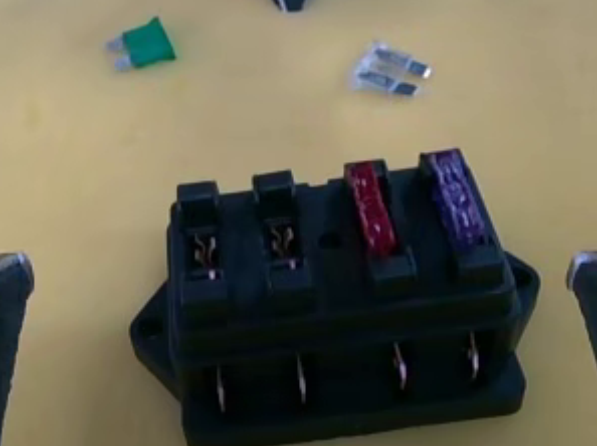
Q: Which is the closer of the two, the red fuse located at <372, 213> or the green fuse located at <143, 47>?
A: red fuse
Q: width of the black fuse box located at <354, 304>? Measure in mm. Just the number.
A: 47
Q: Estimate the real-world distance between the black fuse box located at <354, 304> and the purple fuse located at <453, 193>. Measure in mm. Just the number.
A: 27
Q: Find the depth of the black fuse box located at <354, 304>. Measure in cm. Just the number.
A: 13.6
